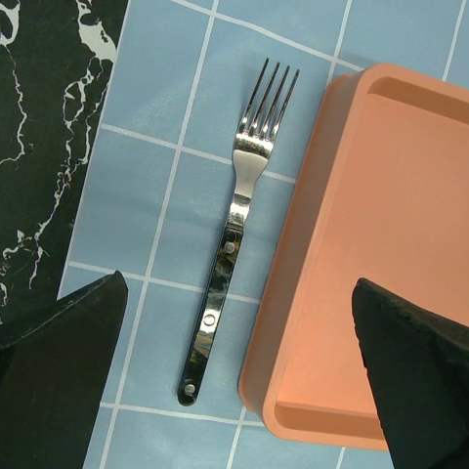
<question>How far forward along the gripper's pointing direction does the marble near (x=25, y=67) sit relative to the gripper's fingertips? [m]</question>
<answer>About 0.122 metres.</answer>
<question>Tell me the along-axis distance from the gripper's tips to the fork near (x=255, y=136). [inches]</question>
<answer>About 4.6 inches.</answer>
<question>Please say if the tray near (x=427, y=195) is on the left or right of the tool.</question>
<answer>Right.</answer>
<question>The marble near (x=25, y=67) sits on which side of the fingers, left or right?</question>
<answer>Left.</answer>
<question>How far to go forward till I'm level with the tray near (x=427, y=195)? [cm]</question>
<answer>About 10.2 centimetres.</answer>
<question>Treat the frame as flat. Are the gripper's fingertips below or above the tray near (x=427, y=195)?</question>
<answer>Below.</answer>
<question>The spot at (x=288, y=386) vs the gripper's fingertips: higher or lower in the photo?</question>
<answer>Lower.</answer>
